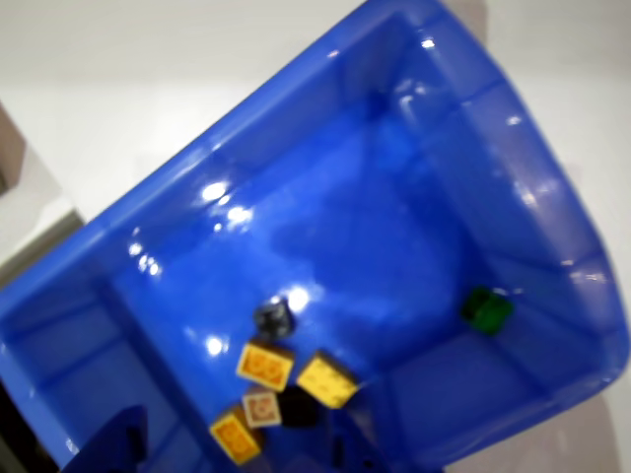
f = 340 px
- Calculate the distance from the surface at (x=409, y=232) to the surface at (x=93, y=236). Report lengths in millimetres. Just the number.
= 143
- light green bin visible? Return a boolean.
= False
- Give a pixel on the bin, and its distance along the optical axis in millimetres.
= (x=513, y=176), 108 mm
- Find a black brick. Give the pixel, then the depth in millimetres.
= (x=296, y=406), 181 mm
